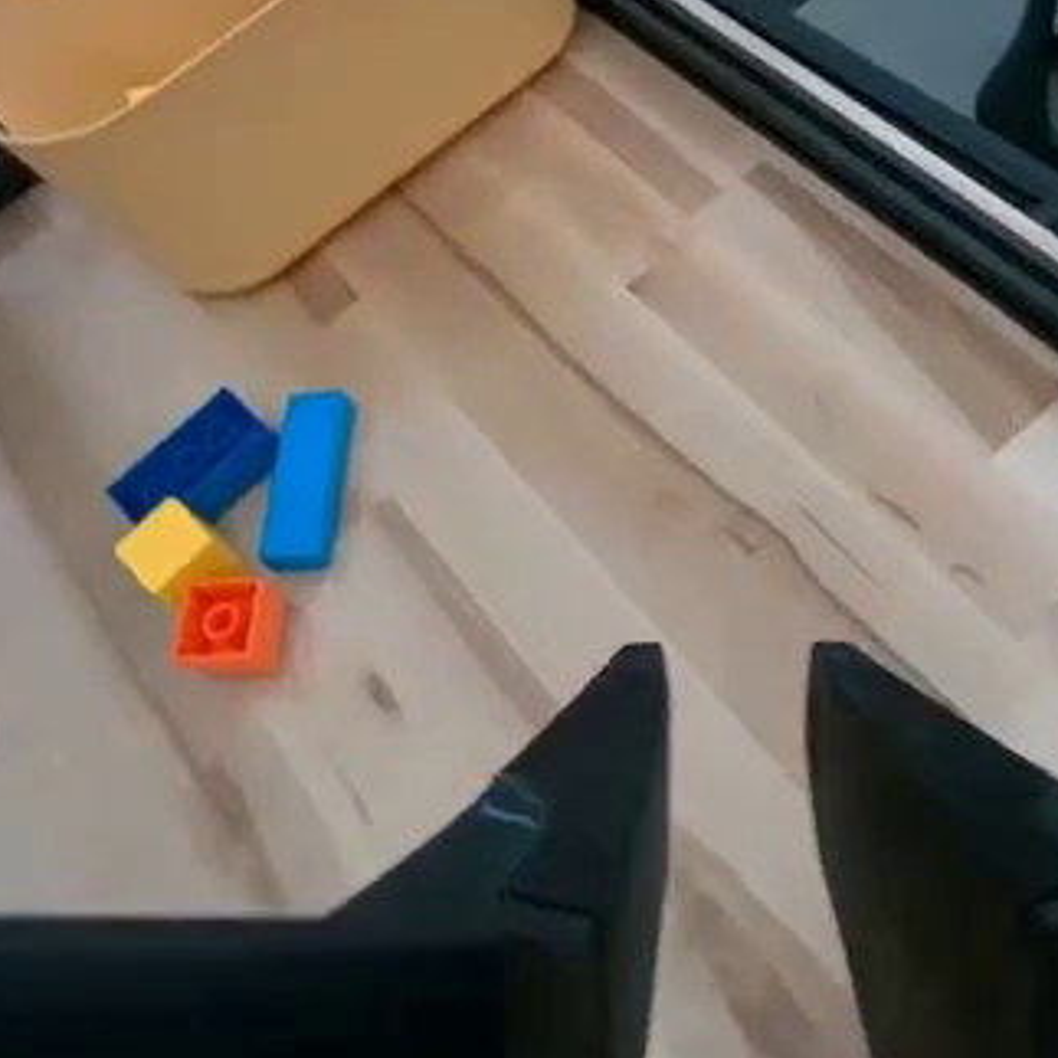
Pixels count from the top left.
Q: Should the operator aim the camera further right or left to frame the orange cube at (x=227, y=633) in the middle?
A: Left
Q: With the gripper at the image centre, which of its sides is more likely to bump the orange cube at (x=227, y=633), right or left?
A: Left
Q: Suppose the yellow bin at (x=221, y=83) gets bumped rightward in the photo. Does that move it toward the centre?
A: Yes
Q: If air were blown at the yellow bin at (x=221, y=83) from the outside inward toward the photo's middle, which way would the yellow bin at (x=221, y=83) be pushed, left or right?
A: Right
